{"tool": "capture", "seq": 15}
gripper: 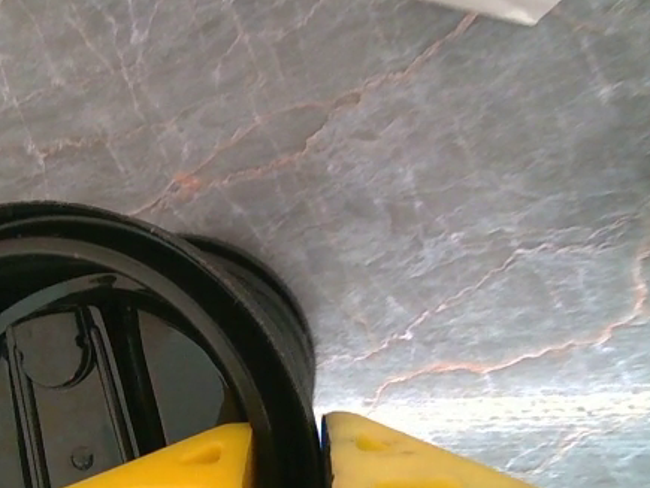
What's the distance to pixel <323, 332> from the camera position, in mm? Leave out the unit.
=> 217
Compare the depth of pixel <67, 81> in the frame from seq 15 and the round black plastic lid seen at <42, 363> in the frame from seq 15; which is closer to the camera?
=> round black plastic lid seen at <42, 363> in the frame from seq 15
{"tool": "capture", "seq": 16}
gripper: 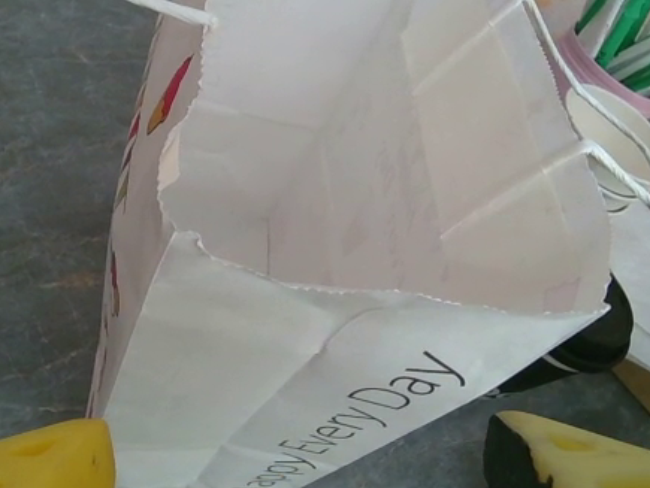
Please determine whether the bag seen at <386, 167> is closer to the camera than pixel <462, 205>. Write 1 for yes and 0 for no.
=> 0
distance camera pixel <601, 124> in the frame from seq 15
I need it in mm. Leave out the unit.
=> 205
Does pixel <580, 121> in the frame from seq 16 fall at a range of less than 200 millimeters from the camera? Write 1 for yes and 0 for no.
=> 0
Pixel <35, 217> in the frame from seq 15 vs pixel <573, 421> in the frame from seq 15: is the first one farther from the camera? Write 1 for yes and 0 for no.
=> 0
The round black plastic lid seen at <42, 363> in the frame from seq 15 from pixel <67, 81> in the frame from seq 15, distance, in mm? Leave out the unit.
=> 141
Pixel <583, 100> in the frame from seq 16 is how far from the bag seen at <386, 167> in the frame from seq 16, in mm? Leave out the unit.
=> 204
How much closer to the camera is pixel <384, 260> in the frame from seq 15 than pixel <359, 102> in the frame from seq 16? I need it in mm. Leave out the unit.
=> 105
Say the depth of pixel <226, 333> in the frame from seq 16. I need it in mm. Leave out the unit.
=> 151
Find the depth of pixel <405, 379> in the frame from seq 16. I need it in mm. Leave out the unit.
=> 181
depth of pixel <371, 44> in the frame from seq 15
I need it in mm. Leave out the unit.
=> 206
